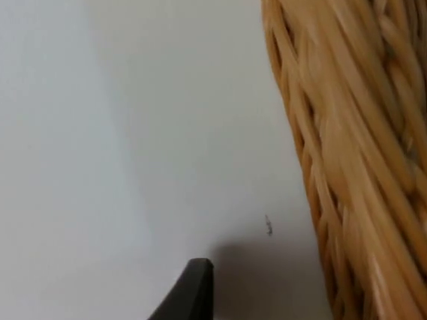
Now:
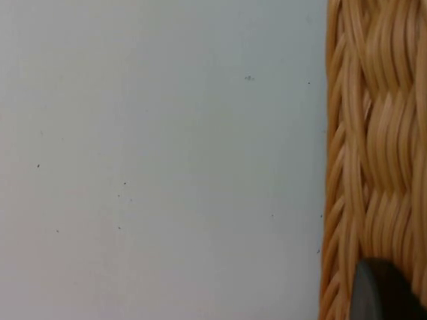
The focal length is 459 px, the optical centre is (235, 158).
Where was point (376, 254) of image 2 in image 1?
moved
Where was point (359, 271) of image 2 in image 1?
on the gripper
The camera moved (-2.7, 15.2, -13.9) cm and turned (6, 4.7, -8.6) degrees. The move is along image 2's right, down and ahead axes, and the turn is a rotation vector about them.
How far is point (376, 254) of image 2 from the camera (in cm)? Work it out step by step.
Match in image 1: it moved, so can't triangulate
Depth by eye: about 12.1 cm
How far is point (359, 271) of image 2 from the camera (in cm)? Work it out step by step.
Match in image 1: it moves with the camera, so can't triangulate
Depth by eye: about 11.3 cm
